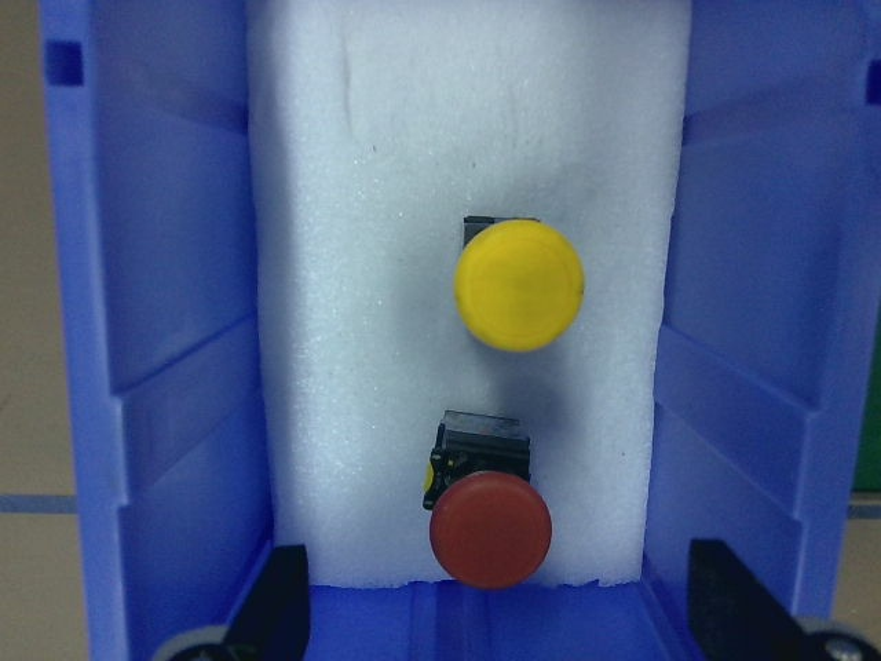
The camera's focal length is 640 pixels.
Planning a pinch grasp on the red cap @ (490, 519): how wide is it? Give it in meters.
0.035
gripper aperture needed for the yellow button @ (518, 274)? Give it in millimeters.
35
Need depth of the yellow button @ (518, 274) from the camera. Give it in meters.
0.169
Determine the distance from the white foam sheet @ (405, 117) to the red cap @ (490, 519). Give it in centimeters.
14.3
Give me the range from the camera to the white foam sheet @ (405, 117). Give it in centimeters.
23.2
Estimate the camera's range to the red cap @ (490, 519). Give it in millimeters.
186
